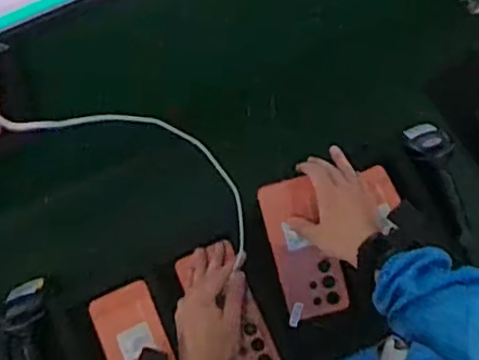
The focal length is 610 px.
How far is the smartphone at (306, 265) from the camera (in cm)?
75.0
